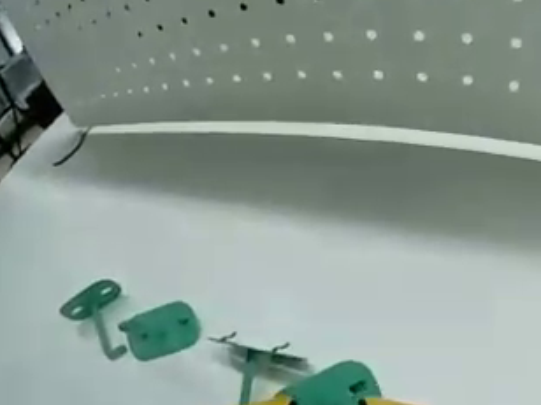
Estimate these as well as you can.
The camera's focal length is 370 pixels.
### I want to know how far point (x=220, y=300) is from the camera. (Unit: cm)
It's about 19.0 centimetres away.

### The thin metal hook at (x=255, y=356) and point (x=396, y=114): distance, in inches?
Close to 6.3 inches.

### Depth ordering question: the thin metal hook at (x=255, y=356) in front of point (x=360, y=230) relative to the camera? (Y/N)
Y.

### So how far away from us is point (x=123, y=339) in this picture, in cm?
19.2 centimetres or so.

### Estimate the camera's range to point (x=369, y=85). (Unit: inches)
Looks like 8.2 inches.

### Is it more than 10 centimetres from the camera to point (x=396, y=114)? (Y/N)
Y.

